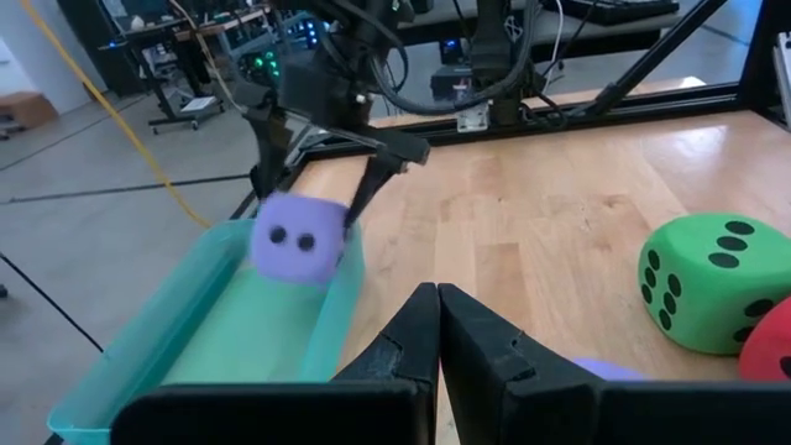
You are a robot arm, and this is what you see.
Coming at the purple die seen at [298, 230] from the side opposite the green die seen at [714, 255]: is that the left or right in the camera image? left
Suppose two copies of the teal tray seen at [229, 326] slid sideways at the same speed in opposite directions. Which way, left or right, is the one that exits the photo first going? left
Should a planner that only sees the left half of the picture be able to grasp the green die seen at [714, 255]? no
